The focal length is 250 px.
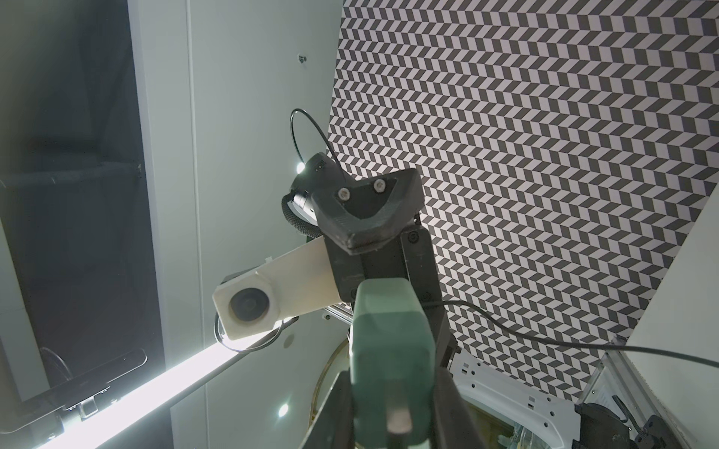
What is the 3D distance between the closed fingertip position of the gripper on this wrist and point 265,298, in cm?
10.7

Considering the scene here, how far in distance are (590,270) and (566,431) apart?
0.348 meters

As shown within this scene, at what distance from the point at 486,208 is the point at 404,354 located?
63.6cm

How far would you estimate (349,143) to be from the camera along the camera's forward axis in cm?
78.9

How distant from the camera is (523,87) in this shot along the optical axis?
1.818ft

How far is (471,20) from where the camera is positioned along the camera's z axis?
56.9 centimetres

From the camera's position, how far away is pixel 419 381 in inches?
3.00

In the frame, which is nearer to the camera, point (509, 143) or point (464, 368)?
point (464, 368)

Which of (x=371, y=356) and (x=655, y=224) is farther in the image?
(x=655, y=224)

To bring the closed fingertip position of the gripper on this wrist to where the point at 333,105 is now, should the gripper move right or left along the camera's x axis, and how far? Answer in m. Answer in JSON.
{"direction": "left", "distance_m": 0.134}

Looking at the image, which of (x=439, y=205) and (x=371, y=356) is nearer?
(x=371, y=356)

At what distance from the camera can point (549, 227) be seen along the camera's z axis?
591 millimetres

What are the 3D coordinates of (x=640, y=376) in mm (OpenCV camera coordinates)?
(497, 251, 469)

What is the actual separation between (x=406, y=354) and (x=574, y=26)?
70.5 centimetres

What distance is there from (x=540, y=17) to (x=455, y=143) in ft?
0.891

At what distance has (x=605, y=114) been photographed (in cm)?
50.3

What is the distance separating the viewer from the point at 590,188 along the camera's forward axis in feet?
1.772

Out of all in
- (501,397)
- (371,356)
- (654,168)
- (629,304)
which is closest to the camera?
(371,356)

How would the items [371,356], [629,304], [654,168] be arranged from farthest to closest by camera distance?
1. [629,304]
2. [654,168]
3. [371,356]

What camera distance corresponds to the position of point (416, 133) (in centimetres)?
68.3

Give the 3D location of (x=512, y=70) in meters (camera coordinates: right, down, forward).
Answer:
(0.303, -0.340, 0.556)

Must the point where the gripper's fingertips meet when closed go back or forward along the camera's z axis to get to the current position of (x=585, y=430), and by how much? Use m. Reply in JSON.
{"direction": "forward", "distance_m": 0.283}

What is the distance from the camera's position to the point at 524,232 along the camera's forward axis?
24.30 inches

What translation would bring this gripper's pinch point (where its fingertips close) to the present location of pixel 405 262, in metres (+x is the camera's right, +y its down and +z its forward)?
(0.020, -0.032, 0.080)

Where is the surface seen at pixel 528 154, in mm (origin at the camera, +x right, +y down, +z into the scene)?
(350, -171, 578)

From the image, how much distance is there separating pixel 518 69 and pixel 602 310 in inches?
21.51

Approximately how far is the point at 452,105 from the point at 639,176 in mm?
406
